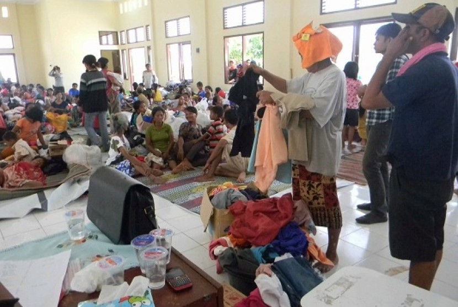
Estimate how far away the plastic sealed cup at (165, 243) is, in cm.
151.9
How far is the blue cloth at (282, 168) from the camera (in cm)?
224.2
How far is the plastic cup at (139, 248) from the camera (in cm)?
142.0
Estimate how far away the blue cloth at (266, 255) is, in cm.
200.6
